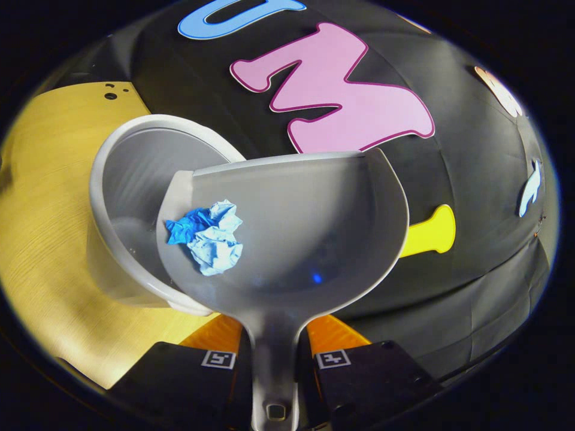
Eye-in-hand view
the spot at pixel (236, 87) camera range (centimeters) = 32
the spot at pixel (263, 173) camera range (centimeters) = 17
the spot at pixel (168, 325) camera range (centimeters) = 23
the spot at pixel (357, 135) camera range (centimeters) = 33
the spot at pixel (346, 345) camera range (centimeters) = 7
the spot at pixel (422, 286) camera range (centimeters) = 50
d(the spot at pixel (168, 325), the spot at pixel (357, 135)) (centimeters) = 53
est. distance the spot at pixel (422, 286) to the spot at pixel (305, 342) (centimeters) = 67
